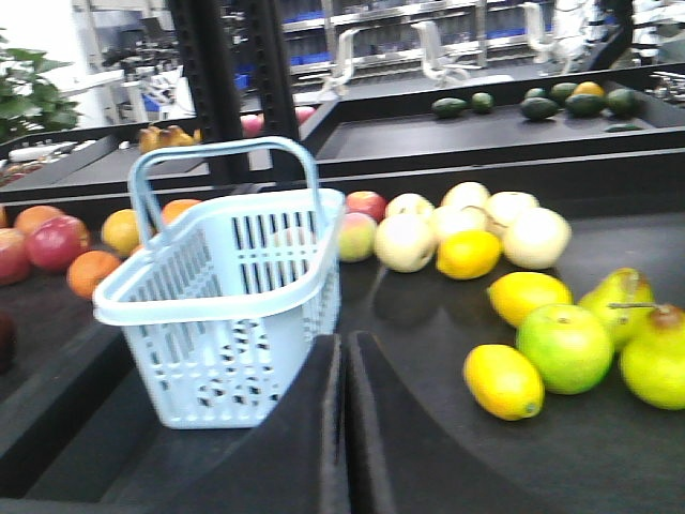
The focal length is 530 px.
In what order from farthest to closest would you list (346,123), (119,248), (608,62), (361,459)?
(608,62) > (346,123) > (119,248) > (361,459)

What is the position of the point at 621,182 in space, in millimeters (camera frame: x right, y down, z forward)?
(464, -96, 879)

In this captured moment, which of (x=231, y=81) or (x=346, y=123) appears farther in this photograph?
(x=346, y=123)

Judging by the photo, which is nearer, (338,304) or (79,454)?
(79,454)

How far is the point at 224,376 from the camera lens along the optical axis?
18.28 inches

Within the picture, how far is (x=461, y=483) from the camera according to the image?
6.5 centimetres

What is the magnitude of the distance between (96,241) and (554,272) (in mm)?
835

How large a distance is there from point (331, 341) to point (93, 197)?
3.633ft

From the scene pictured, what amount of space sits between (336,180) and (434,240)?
28.7 cm

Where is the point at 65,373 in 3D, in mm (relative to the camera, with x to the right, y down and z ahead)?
(-260, 126, 511)

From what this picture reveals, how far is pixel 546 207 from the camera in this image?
0.89m

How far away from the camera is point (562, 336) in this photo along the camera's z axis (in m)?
0.46

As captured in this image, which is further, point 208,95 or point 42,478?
point 208,95

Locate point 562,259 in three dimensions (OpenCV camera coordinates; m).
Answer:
(0.300, 0.025, 0.717)

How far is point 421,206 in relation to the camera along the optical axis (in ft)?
2.67

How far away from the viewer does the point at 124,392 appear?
1.811 feet

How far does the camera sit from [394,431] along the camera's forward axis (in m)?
0.08

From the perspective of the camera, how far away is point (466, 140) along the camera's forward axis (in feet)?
4.36

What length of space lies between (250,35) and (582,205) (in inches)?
25.14

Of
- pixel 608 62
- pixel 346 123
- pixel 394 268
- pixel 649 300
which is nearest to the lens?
pixel 649 300

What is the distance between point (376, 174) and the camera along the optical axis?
1.05 m

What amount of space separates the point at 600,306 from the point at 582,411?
102 mm

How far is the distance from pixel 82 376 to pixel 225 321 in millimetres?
181
